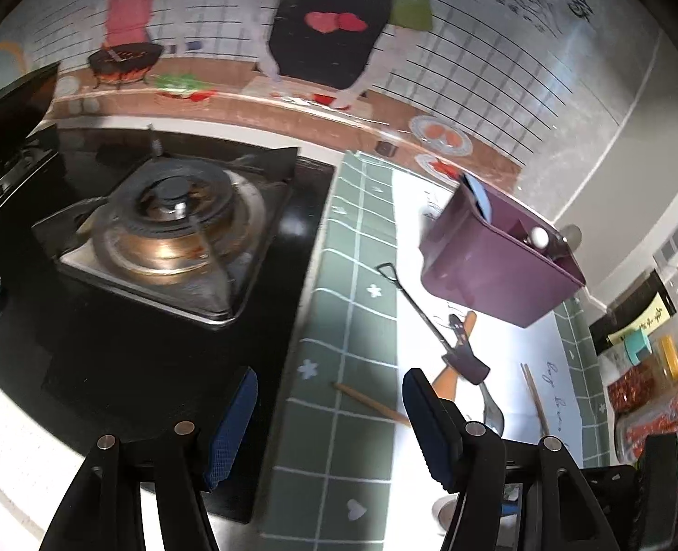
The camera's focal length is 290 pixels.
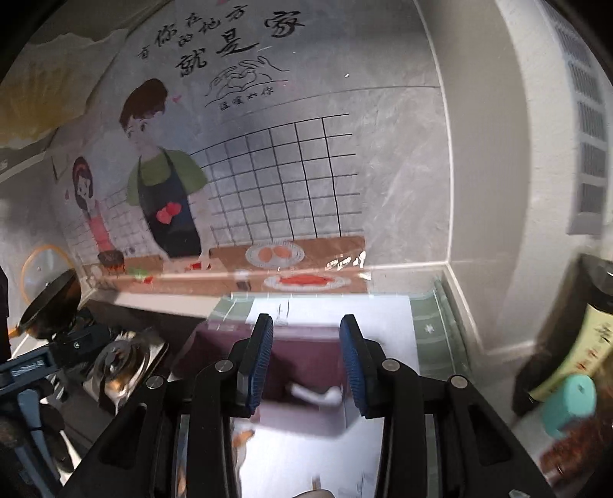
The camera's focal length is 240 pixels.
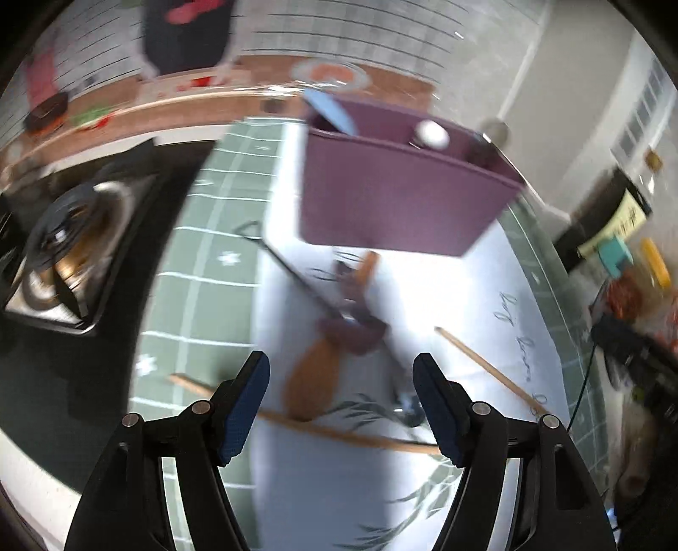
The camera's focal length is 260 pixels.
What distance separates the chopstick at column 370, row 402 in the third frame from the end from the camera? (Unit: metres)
0.193 metres
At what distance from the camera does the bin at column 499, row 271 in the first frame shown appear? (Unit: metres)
0.249 metres
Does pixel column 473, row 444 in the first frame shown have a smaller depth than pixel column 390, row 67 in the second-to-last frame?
Yes
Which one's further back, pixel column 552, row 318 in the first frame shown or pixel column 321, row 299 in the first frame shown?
Pixel column 552, row 318 in the first frame shown
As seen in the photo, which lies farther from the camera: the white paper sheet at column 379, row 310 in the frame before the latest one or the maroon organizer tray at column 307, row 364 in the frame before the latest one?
The white paper sheet
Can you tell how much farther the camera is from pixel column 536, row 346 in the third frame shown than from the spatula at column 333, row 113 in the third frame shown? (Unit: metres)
0.057 metres
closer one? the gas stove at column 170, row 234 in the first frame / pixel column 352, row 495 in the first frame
Pixel column 352, row 495 in the first frame
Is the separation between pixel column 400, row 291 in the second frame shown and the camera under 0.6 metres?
Yes
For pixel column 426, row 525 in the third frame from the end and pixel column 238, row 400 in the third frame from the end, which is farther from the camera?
Pixel column 426, row 525 in the third frame from the end
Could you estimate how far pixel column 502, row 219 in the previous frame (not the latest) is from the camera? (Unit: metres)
0.168 metres
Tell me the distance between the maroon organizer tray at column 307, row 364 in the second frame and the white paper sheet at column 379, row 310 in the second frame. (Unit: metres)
0.187 metres
